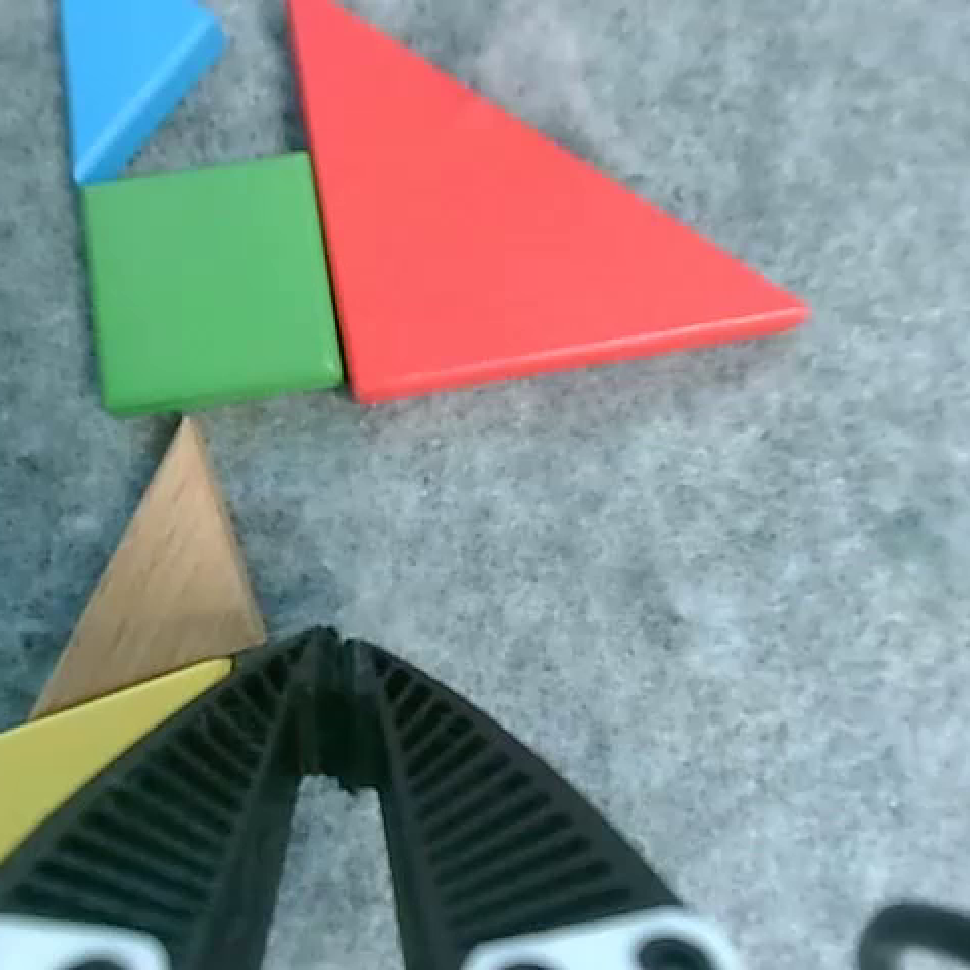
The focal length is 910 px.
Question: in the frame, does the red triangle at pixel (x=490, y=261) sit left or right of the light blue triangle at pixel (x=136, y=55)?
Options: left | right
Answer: right

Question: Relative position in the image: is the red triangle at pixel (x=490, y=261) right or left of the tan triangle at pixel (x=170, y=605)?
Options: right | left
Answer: right

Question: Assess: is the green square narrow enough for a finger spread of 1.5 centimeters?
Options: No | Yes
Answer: No

